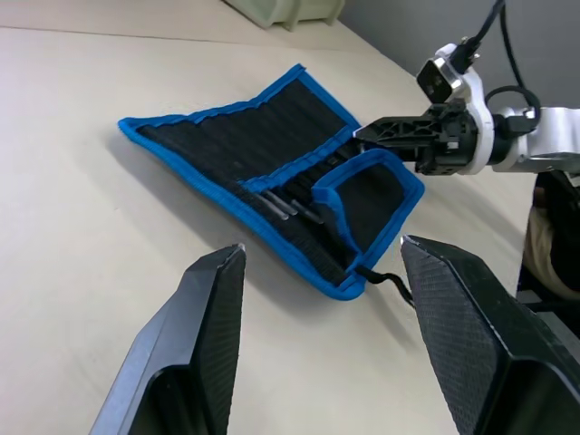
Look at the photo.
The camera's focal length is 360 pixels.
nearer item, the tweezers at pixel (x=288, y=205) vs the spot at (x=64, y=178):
The spot at (x=64, y=178)
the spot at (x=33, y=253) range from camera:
0.140 metres
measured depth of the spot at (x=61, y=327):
0.127 metres
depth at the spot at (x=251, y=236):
0.203 metres
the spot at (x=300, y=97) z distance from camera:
0.332 metres
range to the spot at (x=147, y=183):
0.190 metres
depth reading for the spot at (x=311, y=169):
0.269 metres
